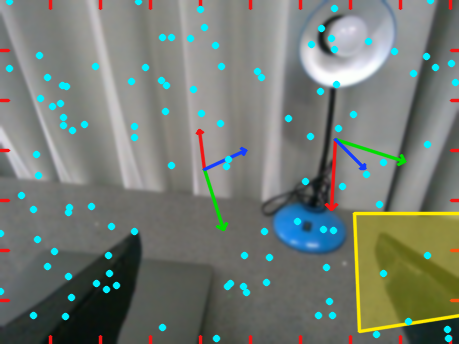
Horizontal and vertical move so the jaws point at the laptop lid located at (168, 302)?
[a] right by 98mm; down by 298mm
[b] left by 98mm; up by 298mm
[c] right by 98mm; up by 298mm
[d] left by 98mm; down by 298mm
d
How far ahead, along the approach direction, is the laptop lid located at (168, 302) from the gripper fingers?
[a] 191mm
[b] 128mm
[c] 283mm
a
